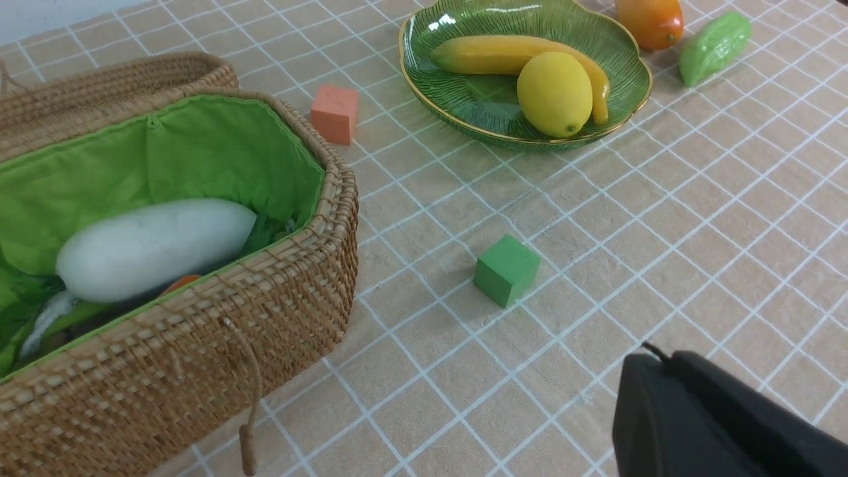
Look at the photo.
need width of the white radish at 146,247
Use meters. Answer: 0.054
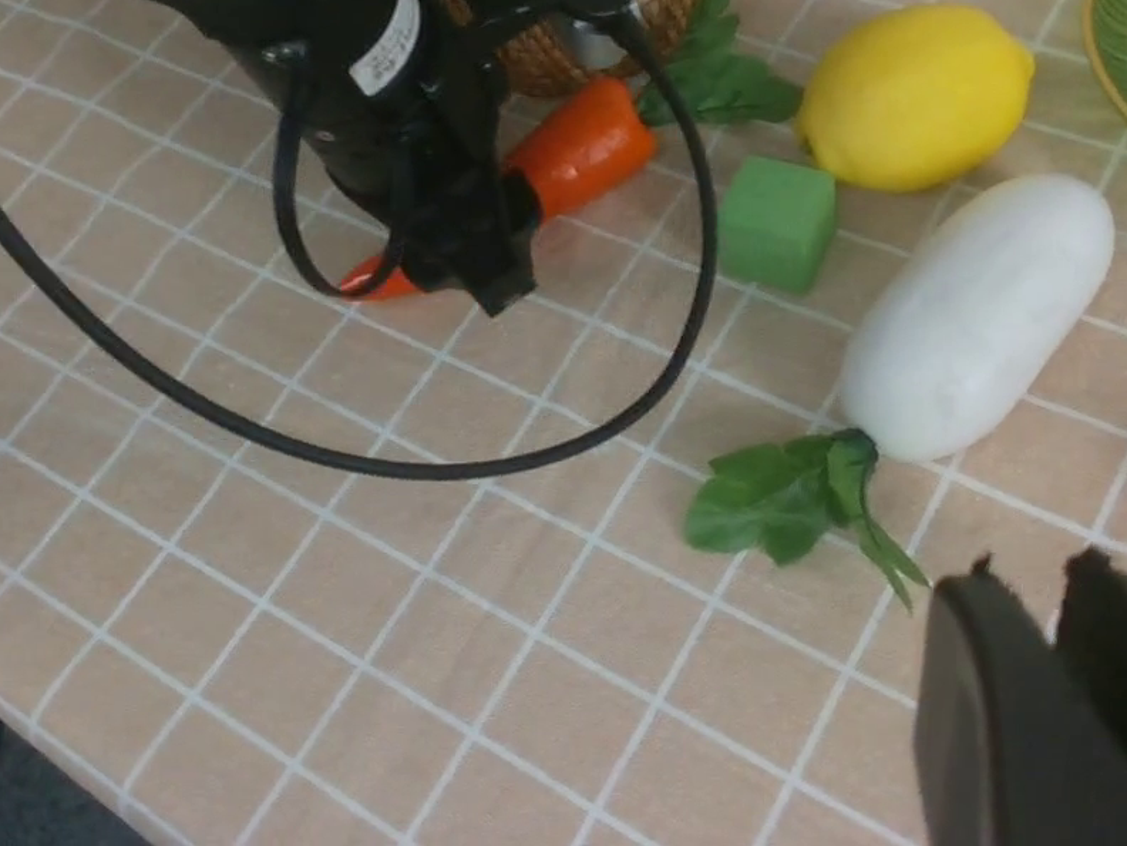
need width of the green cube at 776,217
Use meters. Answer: 0.042
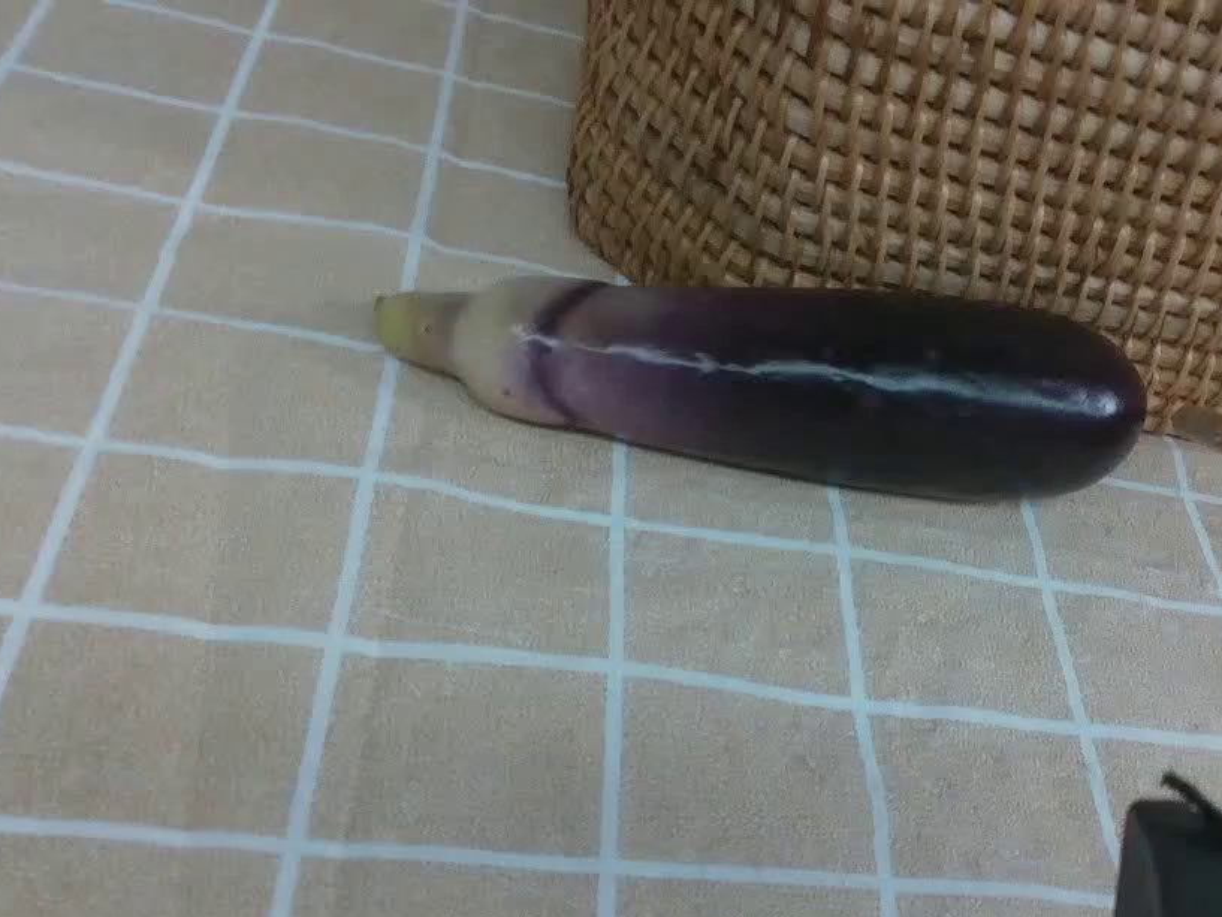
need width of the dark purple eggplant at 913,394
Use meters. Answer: 0.040
